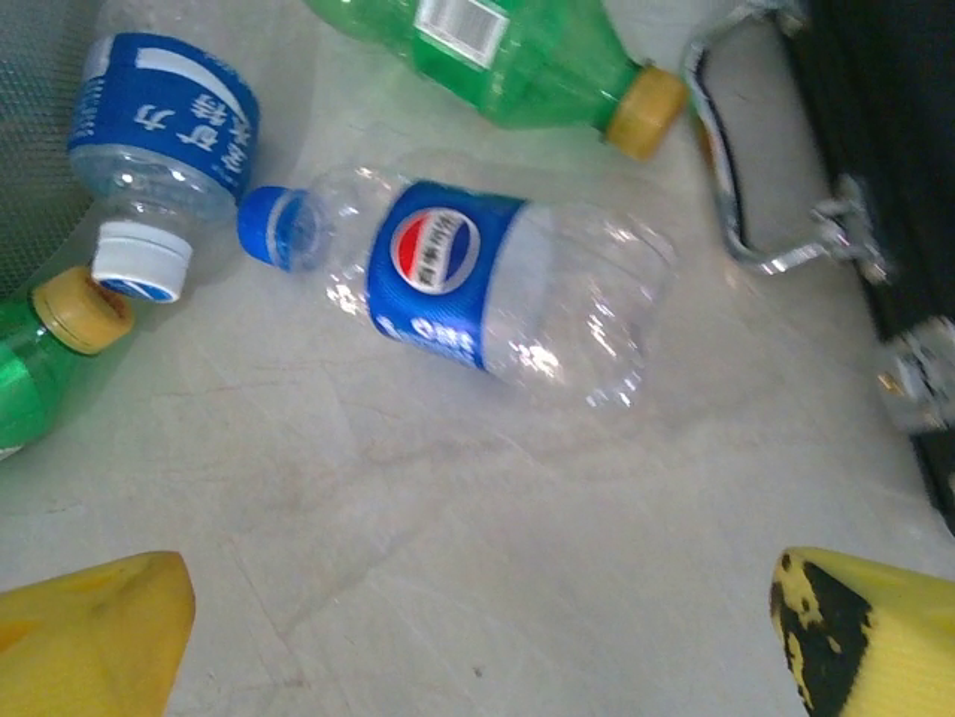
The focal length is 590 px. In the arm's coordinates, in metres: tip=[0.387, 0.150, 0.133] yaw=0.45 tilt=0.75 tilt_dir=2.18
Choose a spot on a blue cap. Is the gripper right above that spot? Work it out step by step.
Blue cap: pixel (266, 212)
Spot straight below the gripper: (528, 553)
Offset right in the picture ≈ -0.090 m
Offset up in the picture ≈ 0.120 m
Picture right, in the arm's axes = (cos(yaw), sin(yaw)) = (cos(0.45), sin(0.45)) = (0.900, 0.435)
Picture up, in the arm's axes = (-sin(yaw), cos(yaw)) = (-0.435, 0.900)
Move = offset right * picture right + offset up * picture up = -0.090 * (0.900, 0.435) + 0.120 * (-0.435, 0.900) = (-0.133, 0.069) m
Target = tip + move = (0.387, 0.150) + (-0.133, 0.069) = (0.254, 0.219) m
Length of the move = sqrt((-0.133)^2 + 0.069^2) = 0.150 m
Lined up (within 0.02 m)? 0.150 >= 0.02, so no
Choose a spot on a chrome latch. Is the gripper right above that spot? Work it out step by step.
Chrome latch: pixel (916, 362)
Spot straight below the gripper: (528, 553)
Offset right in the picture ≈ 0.114 m
Offset up in the picture ≈ 0.053 m
Picture right, in the arm's axes = (cos(yaw), sin(yaw)) = (cos(0.45), sin(0.45)) = (0.900, 0.435)
Picture up, in the arm's axes = (-sin(yaw), cos(yaw)) = (-0.435, 0.900)
Move = offset right * picture right + offset up * picture up = 0.114 * (0.900, 0.435) + 0.053 * (-0.435, 0.900) = (0.080, 0.097) m
Target = tip + move = (0.387, 0.150) + (0.080, 0.097) = (0.467, 0.247) m
Length of the move = sqrt(0.080^2 + 0.097^2) = 0.126 m
Lined up (within 0.02 m)? 0.126 >= 0.02, so no
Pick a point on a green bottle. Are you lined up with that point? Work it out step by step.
Green bottle: pixel (539, 63)
Spot straight below the gripper: (528, 553)
Offset right in the picture ≈ 0.013 m
Offset up in the picture ≈ 0.164 m
Picture right, in the arm's axes = (cos(yaw), sin(yaw)) = (cos(0.45), sin(0.45)) = (0.900, 0.435)
Picture up, in the arm's axes = (-sin(yaw), cos(yaw)) = (-0.435, 0.900)
Move = offset right * picture right + offset up * picture up = 0.013 * (0.900, 0.435) + 0.164 * (-0.435, 0.900) = (-0.060, 0.153) m
Target = tip + move = (0.387, 0.150) + (-0.060, 0.153) = (0.327, 0.303) m
Length of the move = sqrt((-0.060)^2 + 0.153^2) = 0.164 m
Lined up (within 0.02 m)? 0.164 >= 0.02, so no
